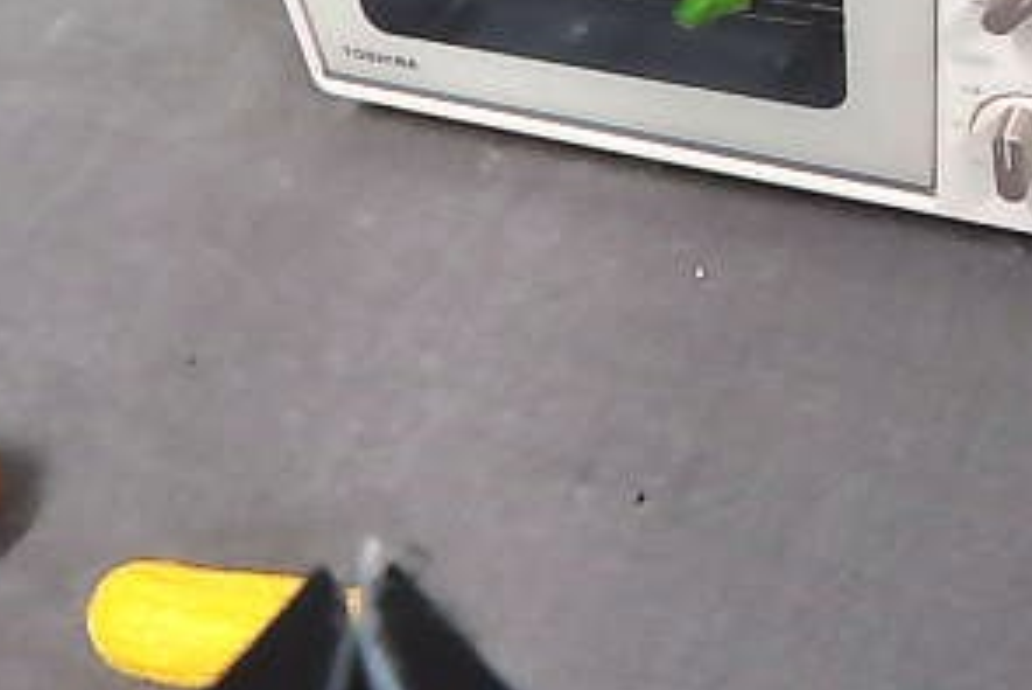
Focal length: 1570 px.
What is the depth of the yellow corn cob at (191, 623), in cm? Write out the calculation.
Actual span: about 4.3 cm
Edge pixels: (185, 684), (198, 565)
Apparent span = sqrt((198 - 185)^2 + (684 - 565)^2) = 120 px
Distance from the camera = focal length * actual span / apparent span = 1570 * 4.3 / 120 = 56.3 cm
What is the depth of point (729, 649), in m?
0.552
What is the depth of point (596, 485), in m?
0.609
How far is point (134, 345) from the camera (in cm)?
71.8
